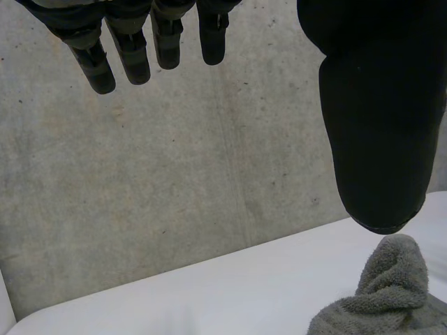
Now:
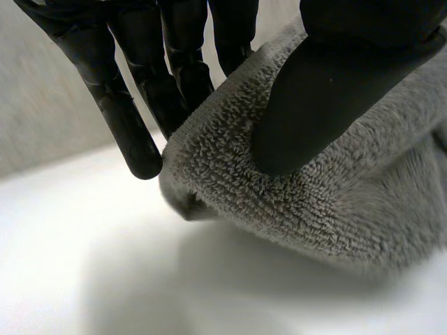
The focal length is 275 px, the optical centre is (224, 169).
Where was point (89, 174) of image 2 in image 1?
[215, 291]
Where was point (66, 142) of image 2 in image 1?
[195, 253]
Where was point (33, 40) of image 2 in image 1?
[184, 178]
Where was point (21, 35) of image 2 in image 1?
[177, 177]
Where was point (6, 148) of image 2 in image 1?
[154, 256]
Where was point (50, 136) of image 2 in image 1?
[184, 248]
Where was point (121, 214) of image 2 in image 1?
out of view
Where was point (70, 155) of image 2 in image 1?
[196, 263]
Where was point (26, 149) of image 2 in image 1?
[166, 257]
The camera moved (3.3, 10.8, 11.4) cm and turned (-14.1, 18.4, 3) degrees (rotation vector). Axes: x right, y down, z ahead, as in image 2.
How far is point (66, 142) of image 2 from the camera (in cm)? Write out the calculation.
In image 1: (195, 253)
Lens distortion: small
With the camera's turn undone = (195, 253) rotated by (14.1, -18.4, -3) degrees = (105, 190)
Shift in y = 190 - 142 = 48 px
Pixels from centre = 190 - 169 = 21 px
Depth = (focal length * move down - pixels from centre * move ahead) / shift = (275 * 10.8 - 21 * 11.4) / 48 = (2970 - 239.4) / 48 = 2730.6 / 48 = 56.9 cm
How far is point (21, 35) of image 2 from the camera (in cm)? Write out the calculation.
In image 1: (177, 177)
Lens distortion: small
With the camera's turn undone = (177, 177) rotated by (14.1, -18.4, -3) degrees = (73, 110)
Shift in y = 110 - 35 = 75 px
Pixels from centre = 110 - 169 = -59 px
Depth = (focal length * move down - pixels from centre * move ahead) / shift = (275 * 10.8 - (-59) * 11.4) / 75 = (2970 - (-672.6)) / 75 = 3642.6 / 75 = 48.6 cm
